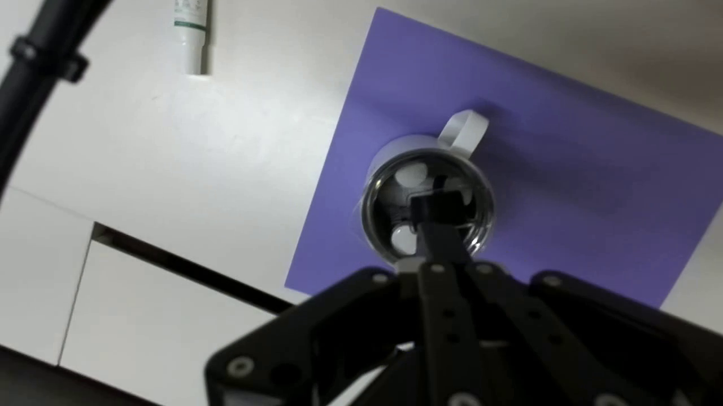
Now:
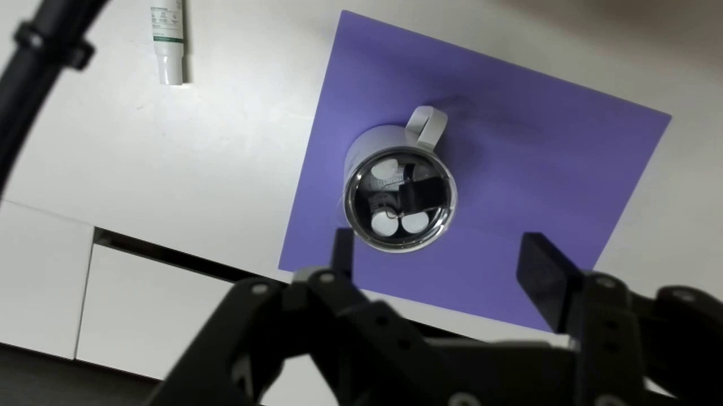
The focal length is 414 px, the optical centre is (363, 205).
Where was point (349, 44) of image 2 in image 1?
[382, 44]
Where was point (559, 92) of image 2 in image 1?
[616, 111]
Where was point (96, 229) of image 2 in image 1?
[96, 224]
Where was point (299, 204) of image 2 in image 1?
[313, 216]
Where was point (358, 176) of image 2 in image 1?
[378, 181]
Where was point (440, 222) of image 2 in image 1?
[476, 241]
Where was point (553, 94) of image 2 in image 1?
[609, 113]
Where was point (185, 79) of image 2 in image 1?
[204, 70]
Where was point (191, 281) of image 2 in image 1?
[189, 292]
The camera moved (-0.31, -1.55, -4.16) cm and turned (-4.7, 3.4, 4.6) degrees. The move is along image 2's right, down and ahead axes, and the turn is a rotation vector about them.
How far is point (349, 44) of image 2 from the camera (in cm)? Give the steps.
Match in image 1: (382, 44)
Lens distortion: small
Without the rotation = (382, 44) rotated by (4.7, -3.4, -4.6) degrees = (343, 3)
Disparity in y = 3 - 44 = -41 px
Pixels from centre = 3 - 205 = -202 px
Depth = (focal length × move down - pixels from centre × move ahead) / disparity = (414 × (-1.55) - (-202) × (-4.16)) / (-41) = (-641.7 - 840.32) / (-41) = -1482.02 / (-41) = 36.1 cm
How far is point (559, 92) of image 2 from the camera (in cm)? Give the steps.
Match in image 1: (616, 111)
Lens distortion: small
Without the rotation = (616, 111) rotated by (4.7, -3.4, -4.6) degrees = (579, 59)
Disparity in y = 59 - 92 = -33 px
Pixels from centre = 59 - 205 = -146 px
Depth = (focal length × move down - pixels from centre × move ahead) / disparity = (414 × (-1.55) - (-146) × (-4.16)) / (-33) = (-641.7 - 607.36) / (-33) = -1249.06 / (-33) = 37.9 cm
